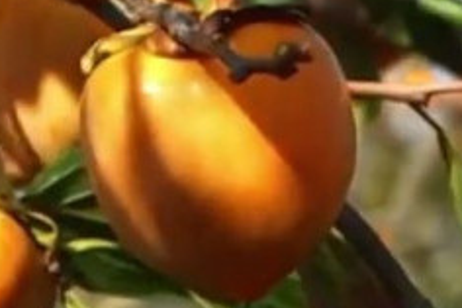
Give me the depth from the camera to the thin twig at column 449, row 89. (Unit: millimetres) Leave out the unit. 901
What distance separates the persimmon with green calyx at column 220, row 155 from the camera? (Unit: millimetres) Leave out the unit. 805
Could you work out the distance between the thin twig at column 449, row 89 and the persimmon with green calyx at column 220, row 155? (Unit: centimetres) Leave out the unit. 11.7
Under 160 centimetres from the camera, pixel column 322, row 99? Yes.
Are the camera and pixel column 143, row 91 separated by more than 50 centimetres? Yes.
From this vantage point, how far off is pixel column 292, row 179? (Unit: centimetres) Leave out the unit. 80.7
